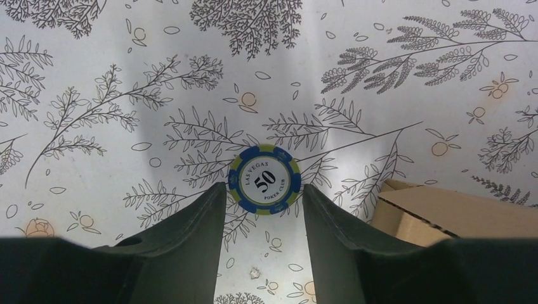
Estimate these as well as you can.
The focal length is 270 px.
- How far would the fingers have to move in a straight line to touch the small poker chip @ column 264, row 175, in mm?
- 7 millimeters.
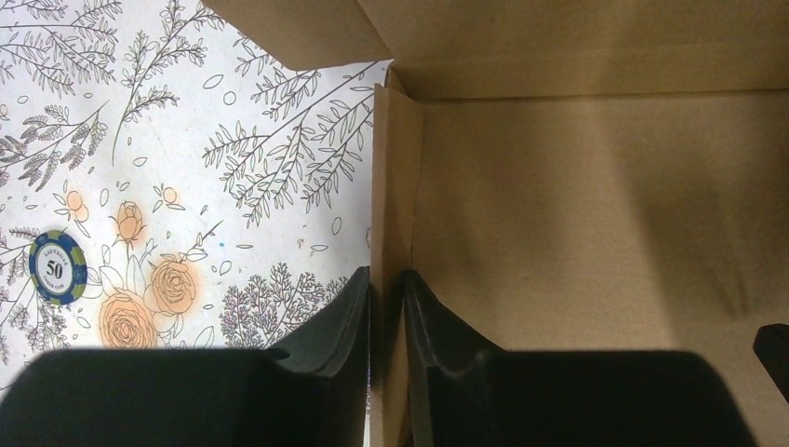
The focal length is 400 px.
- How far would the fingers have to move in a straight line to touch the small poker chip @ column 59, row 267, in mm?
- 187 millimeters.
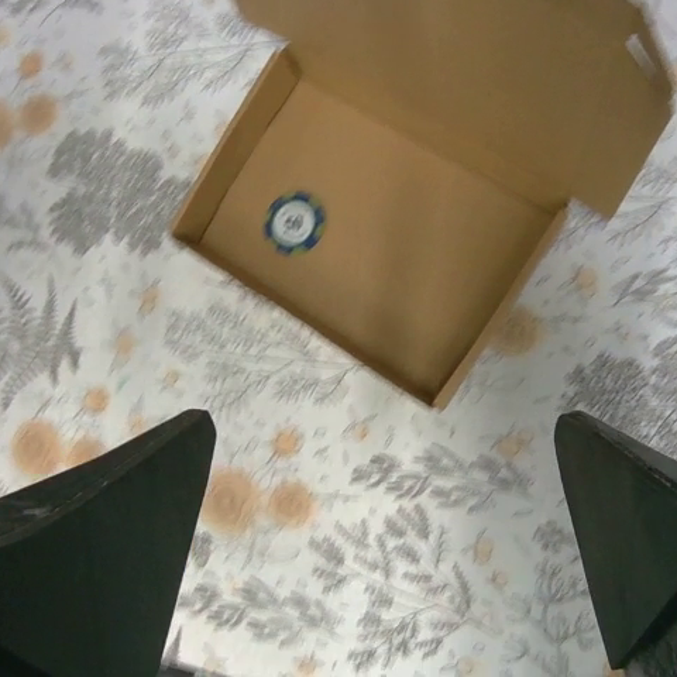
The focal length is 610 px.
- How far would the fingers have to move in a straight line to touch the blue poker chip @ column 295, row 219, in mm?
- 266 millimeters.
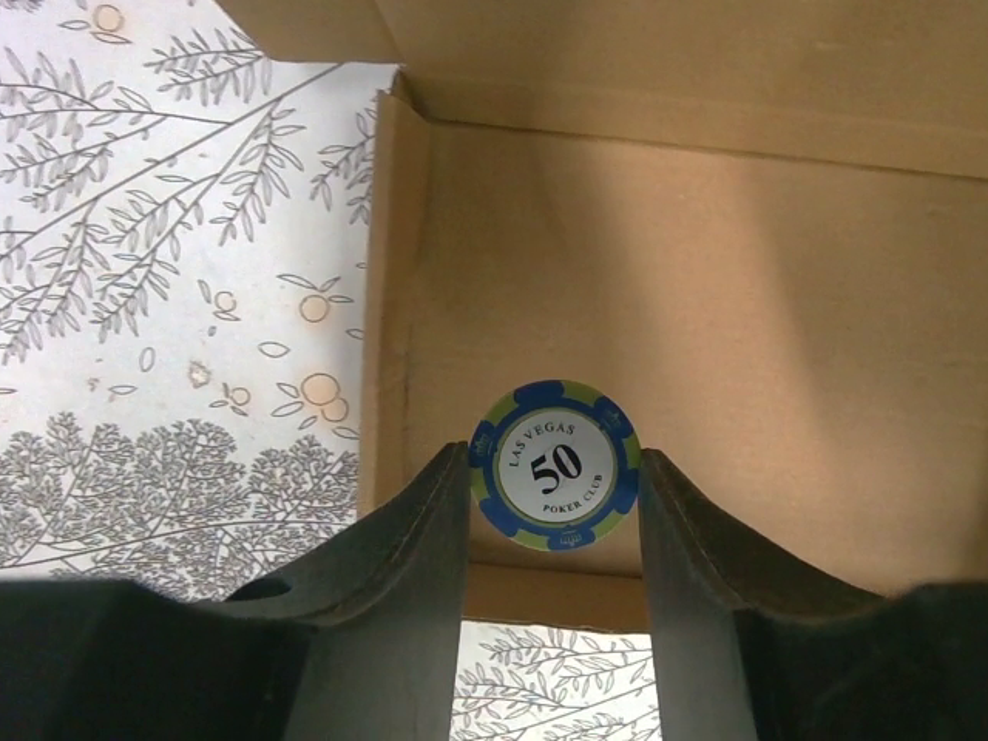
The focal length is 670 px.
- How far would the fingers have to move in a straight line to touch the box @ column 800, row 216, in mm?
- 104 millimeters.
